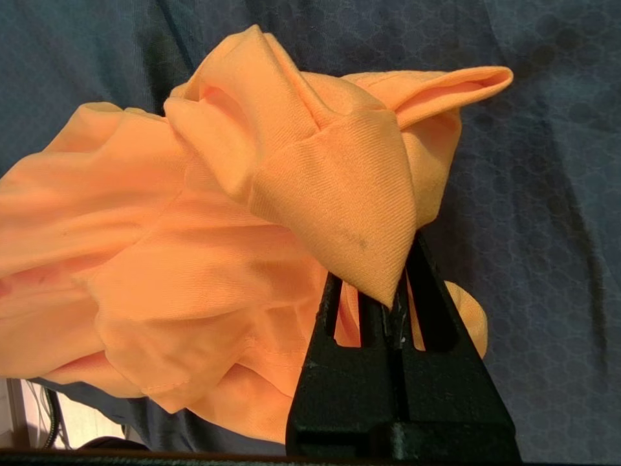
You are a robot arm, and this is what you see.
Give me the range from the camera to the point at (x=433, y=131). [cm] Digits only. 13.1
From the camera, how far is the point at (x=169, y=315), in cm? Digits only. 16.6
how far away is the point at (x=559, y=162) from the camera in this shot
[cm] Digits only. 17.0
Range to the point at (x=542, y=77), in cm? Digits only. 16.6
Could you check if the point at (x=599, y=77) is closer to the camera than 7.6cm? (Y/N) N
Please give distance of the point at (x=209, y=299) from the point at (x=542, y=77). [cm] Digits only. 16.1
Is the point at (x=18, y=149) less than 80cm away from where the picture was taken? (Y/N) Y
